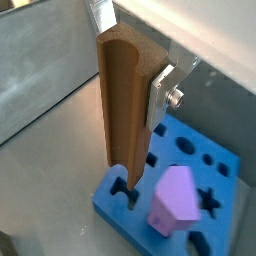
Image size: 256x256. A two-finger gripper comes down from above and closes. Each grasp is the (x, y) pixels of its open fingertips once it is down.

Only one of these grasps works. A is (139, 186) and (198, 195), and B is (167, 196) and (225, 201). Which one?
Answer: A

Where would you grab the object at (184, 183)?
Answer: [[150, 182], [197, 234]]

